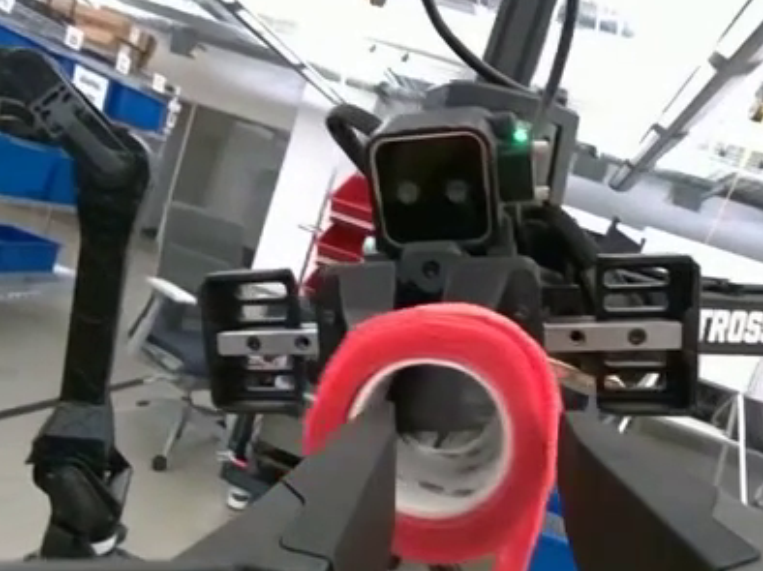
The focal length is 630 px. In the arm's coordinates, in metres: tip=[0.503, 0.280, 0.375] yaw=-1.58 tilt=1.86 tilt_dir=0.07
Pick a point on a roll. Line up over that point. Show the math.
Roll: at (448, 430)
Spot straight below the gripper: (463, 497)
Gap right in the image ≈ -0.005 m
Gap up in the image ≈ 0.013 m
Image right, in the arm's axes = (cos(yaw), sin(yaw)) = (cos(-1.58), sin(-1.58)) = (-0.009, -1.000)
Image up, in the arm's axes = (-sin(yaw), cos(yaw)) = (1.000, -0.009)
Move = gap right × image right + gap up × image up = -0.005 × (-0.009, -1.000) + 0.013 × (1.000, -0.009) = (0.013, 0.005) m
Target = tip + move = (0.503, 0.280) + (0.013, 0.005) = (0.516, 0.285) m
Length of the move = √(0.013² + 0.005²) = 0.014 m
Lined up already (within 0.02 m)? 0.014 < 0.02, so yes
